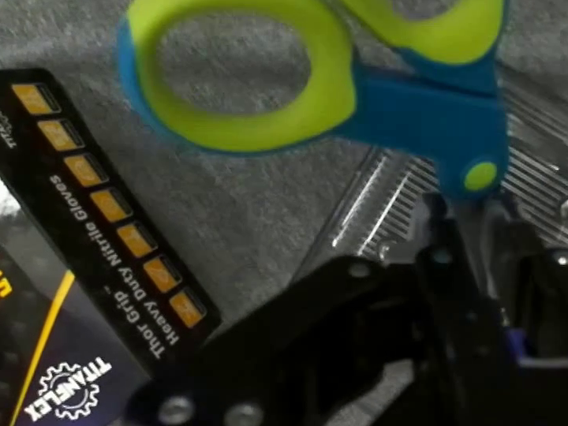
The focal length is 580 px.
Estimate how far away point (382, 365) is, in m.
0.12
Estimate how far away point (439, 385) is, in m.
0.09
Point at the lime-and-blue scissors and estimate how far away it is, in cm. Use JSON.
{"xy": [428, 113], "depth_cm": 12.4}
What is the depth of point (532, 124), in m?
0.22
